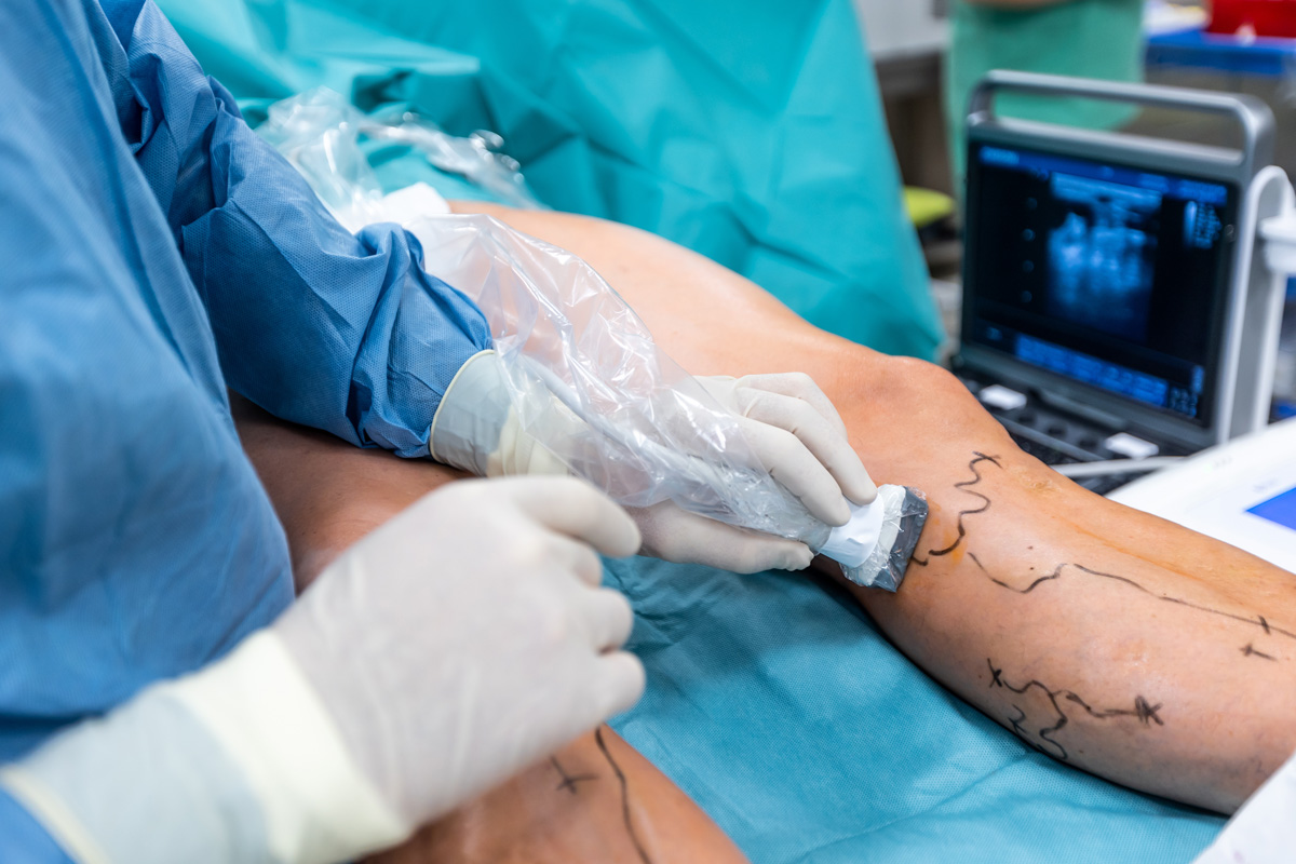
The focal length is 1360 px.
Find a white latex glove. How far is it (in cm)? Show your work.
Location: (667, 527)
Opposite edges: (434, 427), (874, 488)
Size in pixels = √((874 − 434)² + (488 − 427)²) = 444 px
True size ≈ 25.4 cm
Depth = focal length × true size ÷ size in pixels = 1360 × 25.4 ÷ 444 = 77.8 cm
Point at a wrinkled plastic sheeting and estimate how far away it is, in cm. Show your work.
Location: (562, 342)
Opposite edges: (285, 102), (818, 544)
Size in pixels = √((818 − 285)² + (544 − 102)²) = 692 px
True size ≈ 41.3 cm
Depth = focal length × true size ÷ size in pixels = 1360 × 41.3 ÷ 692 = 81.2 cm
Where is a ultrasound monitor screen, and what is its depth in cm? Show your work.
Location: (1099, 273)
Opposite edges: (970, 193), (1218, 346)
Size in pixels = √((1218 − 970)² + (346 − 193)²) = 291 px
True size ≈ 24.6 cm
Depth = focal length × true size ÷ size in pixels = 1360 × 24.6 ÷ 291 = 115.0 cm
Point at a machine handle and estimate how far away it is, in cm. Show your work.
Location: (1134, 95)
Opposite edges: (981, 82), (1271, 121)
Size in pixels = √((1271 − 981)² + (121 − 82)²) = 293 px
True size ≈ 22.9 cm
Depth = focal length × true size ÷ size in pixels = 1360 × 22.9 ÷ 293 = 106.3 cm
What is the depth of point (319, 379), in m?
0.818
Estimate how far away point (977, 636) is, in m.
0.781
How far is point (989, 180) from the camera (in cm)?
122.5
